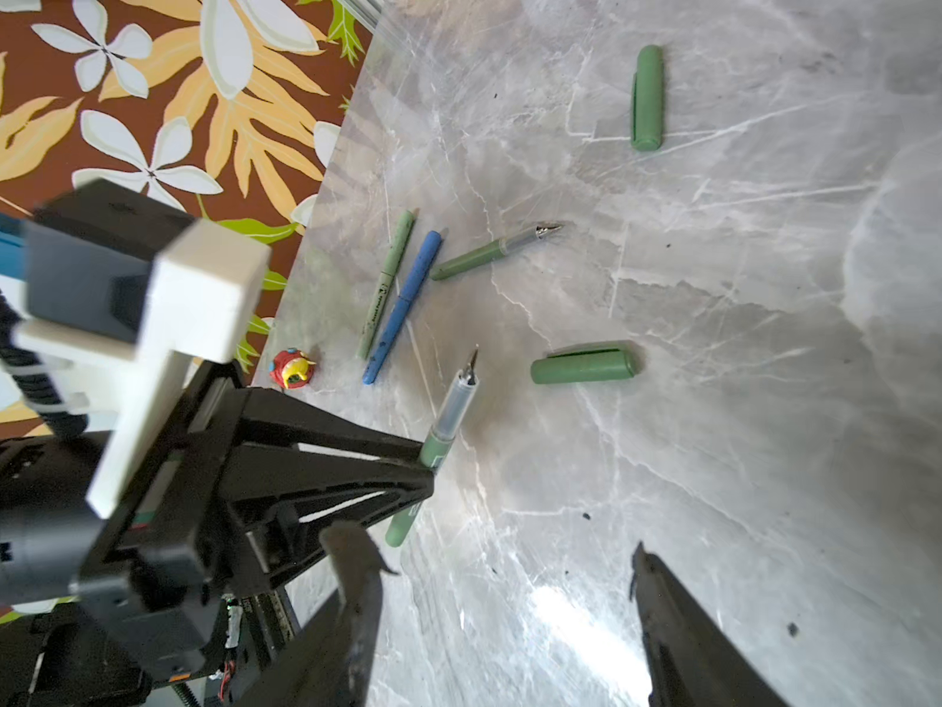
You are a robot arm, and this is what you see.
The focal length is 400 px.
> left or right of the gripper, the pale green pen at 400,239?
left
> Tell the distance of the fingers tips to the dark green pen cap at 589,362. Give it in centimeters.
roughly 12.4 cm
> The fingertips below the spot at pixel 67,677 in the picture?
no
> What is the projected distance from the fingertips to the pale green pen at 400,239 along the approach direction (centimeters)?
roughly 31.5 cm
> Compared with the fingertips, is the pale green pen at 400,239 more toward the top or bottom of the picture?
top
